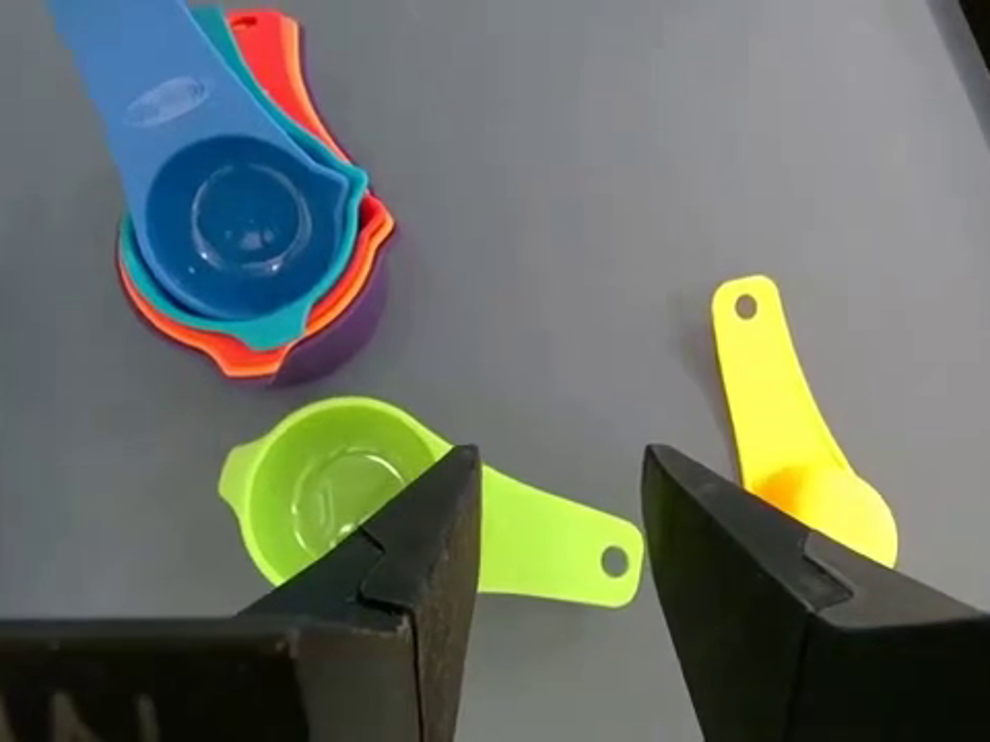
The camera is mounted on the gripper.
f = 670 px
Starting at the yellow cup near (797, 444) in the picture, which direction, left or right, leads horizontally to the blue cup near (234, 205)? Answer: left
Was the camera aimed too far right to have the blue cup near (234, 205) centred? Answer: yes
Suppose you tipped the photo onto its side so its top edge faced right. Which of the blue cup near (234, 205) or the green cup near (322, 487) would sit nearer the right edge? Answer: the blue cup
Tapping the green cup near (322, 487) on its left side as the camera sees it: will that move the green cup near (322, 487) away from the yellow cup near (797, 444)? Answer: no
Is less or more of the green cup near (322, 487) found on the photo's right half than on its left half? Answer: less
